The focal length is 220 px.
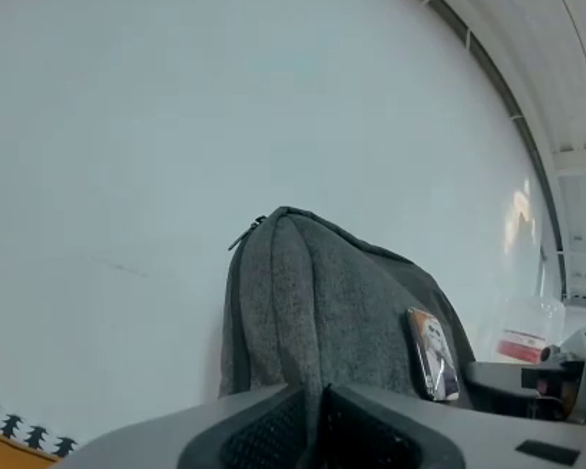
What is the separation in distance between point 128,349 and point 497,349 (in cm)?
112.1

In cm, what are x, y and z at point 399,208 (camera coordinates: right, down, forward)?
(26.4, -7.2, 51.3)

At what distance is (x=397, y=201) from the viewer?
1.678ft

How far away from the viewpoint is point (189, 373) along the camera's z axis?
0.307 m

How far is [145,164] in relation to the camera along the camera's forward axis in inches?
12.59

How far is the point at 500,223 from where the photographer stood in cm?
78.6

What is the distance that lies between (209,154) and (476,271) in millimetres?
930

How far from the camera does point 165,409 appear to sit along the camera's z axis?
27.9cm

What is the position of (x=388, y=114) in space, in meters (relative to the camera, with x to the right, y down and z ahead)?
(0.246, -0.333, 0.531)

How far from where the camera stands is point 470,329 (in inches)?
24.75

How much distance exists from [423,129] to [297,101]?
41.4 centimetres

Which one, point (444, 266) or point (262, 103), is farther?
point (444, 266)

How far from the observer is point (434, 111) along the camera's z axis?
24.55 inches

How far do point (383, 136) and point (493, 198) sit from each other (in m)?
0.724

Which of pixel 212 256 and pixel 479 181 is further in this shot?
pixel 479 181

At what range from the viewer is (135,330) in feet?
0.939

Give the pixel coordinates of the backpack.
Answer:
[318, 319]

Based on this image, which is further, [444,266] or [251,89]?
[444,266]
